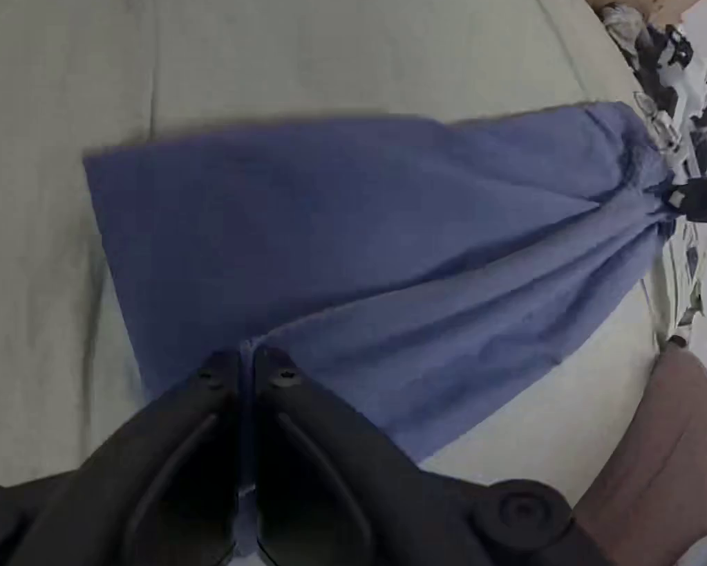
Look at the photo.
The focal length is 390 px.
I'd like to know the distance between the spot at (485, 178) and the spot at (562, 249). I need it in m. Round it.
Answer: approximately 0.10 m
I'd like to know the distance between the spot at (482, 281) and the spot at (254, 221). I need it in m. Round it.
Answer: approximately 0.14 m
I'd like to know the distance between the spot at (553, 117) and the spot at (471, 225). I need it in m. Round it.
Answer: approximately 0.18 m
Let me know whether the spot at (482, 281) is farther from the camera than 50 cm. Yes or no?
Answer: no
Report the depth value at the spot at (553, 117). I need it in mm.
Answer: approximately 322 mm
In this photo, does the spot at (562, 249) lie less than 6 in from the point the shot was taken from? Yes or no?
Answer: no
